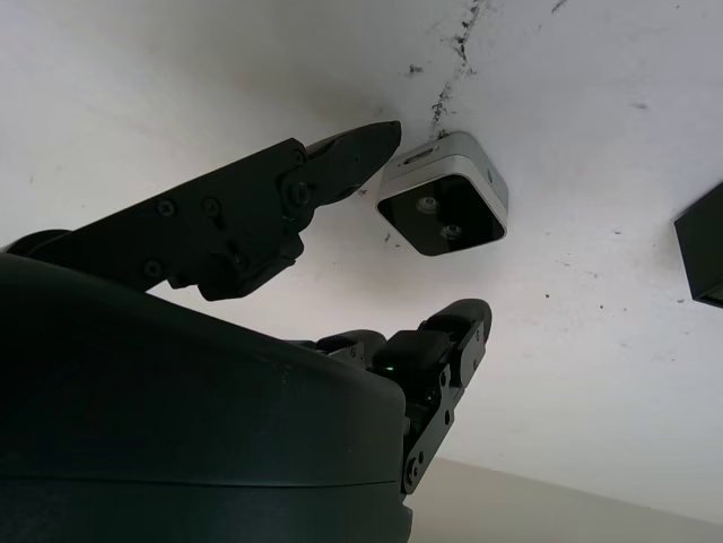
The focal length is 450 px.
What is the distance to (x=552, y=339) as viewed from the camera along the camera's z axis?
0.950ft

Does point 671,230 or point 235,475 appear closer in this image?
point 235,475

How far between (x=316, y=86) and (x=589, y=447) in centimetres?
46.4

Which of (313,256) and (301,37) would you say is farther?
(313,256)

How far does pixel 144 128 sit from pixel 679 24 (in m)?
0.211

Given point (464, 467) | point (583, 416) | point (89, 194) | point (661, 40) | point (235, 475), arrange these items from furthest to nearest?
point (464, 467) > point (583, 416) > point (89, 194) > point (661, 40) > point (235, 475)

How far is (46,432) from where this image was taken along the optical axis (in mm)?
47

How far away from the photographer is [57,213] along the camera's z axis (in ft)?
0.953

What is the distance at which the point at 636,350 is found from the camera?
27.7 centimetres

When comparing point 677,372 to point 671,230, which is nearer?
point 671,230

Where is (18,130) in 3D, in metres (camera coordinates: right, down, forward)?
(-0.183, -0.074, 0.229)

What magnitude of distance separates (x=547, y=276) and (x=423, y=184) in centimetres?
10.6

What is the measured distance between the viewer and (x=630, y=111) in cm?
14.9

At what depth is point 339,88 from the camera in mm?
167

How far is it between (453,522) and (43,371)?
83.8cm

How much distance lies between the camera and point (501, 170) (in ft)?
0.598

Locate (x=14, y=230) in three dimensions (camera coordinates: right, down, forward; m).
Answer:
(-0.261, -0.031, 0.322)

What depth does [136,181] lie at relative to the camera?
0.243 meters

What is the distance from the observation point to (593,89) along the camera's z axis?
14.6 centimetres

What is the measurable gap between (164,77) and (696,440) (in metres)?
0.476

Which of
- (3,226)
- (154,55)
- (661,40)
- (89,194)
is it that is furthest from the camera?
(3,226)

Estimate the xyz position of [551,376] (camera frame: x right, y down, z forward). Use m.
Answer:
(0.137, 0.078, 0.336)

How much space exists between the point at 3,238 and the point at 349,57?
332 mm
